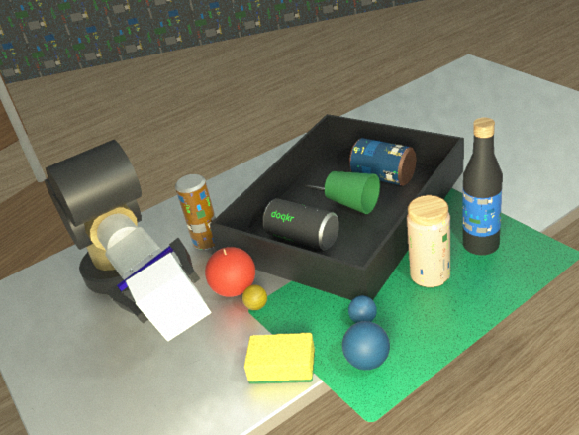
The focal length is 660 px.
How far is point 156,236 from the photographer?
4.130 feet

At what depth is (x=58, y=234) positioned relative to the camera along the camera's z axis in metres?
1.867

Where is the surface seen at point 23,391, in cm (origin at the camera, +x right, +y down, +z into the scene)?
(-39.5, 25.9, 99.8)

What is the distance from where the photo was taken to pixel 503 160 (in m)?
1.284

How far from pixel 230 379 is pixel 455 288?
14.64 inches

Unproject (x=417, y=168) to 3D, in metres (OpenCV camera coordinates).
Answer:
(0.252, -0.096, 1.299)

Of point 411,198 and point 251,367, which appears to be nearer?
point 251,367

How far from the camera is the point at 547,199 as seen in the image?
116.6cm

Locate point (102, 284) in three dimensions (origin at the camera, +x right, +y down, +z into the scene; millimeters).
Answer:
(-315, 113, 1127)

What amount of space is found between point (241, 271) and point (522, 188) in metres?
0.542

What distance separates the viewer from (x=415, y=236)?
98.2cm

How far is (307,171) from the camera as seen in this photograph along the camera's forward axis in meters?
1.351

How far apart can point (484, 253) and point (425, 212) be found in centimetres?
17.5

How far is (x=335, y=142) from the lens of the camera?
4.623 ft

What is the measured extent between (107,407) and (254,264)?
0.330m

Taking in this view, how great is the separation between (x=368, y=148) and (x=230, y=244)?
329 mm

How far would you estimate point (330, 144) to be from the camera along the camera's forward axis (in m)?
1.413

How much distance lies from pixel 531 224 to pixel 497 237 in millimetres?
96

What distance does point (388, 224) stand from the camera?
117.5 centimetres
